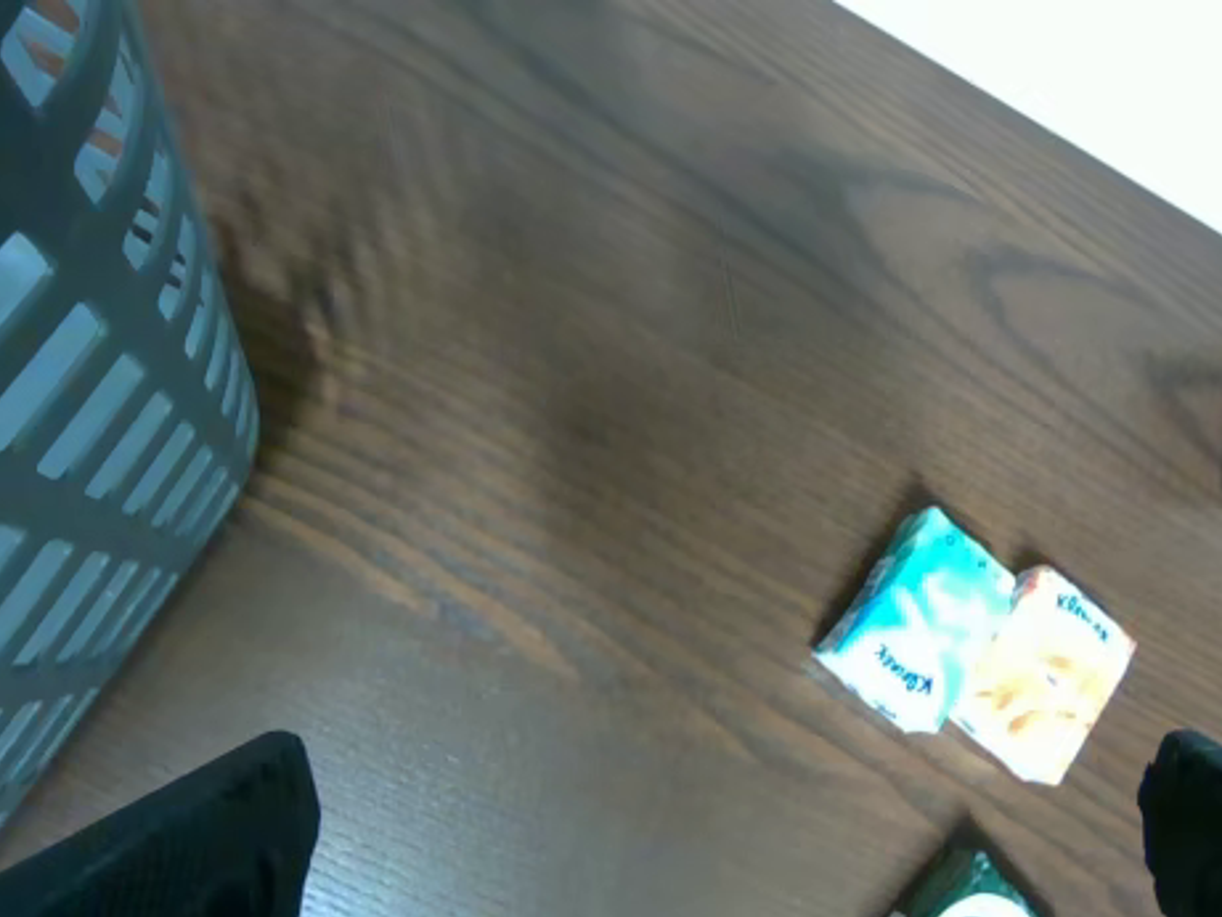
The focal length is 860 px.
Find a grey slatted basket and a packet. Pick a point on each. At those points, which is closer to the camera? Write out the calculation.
Grey slatted basket: at (59, 375), depth ≈ 18.3 cm
Packet: at (907, 640), depth ≈ 32.9 cm
Depths: 18.3 < 32.9
Closer: grey slatted basket
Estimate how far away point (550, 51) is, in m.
0.39
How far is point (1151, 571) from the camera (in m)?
0.40
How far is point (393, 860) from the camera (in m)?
0.29
